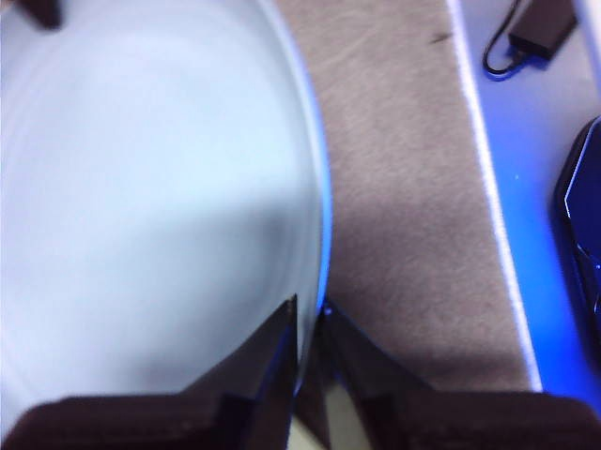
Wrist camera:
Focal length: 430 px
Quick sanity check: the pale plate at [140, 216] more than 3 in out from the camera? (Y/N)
Y.
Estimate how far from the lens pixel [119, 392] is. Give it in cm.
17.8
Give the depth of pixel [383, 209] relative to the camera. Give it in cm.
20.9
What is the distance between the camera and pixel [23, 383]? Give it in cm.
19.0
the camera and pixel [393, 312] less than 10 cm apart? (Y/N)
N.
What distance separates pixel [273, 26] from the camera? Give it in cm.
17.7
